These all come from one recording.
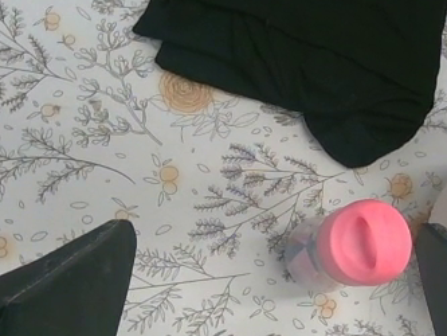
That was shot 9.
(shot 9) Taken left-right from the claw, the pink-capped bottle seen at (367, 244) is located 4.3 centimetres to the right.
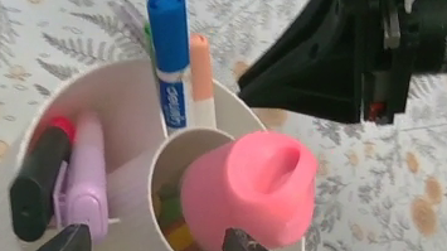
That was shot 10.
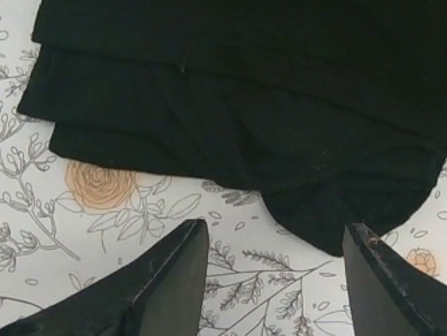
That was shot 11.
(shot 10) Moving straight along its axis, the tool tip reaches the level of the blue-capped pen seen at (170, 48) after 8.6 centimetres.
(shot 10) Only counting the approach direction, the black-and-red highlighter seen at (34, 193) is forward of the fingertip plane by 1.8 centimetres.
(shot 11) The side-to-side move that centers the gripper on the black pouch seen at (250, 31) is 1.4 centimetres to the left.
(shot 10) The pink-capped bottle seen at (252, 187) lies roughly 3.8 centimetres from the fingertips.
